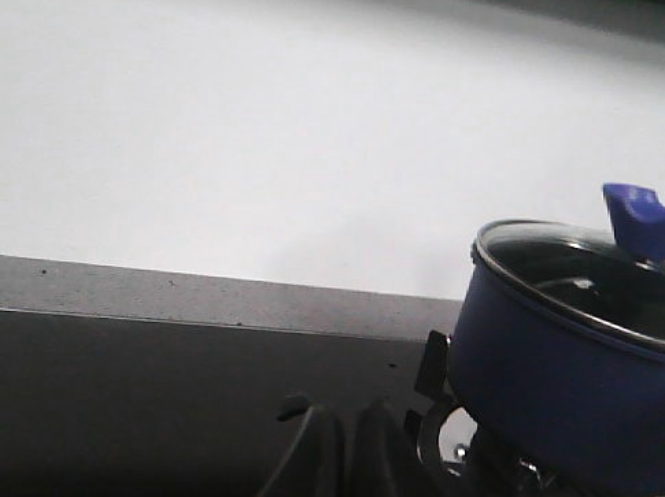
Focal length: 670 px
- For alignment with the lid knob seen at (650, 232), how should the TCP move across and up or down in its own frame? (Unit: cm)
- right: 15.1 cm, then down: 3.2 cm
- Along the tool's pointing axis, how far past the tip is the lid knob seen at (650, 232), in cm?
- roughly 22.1 cm
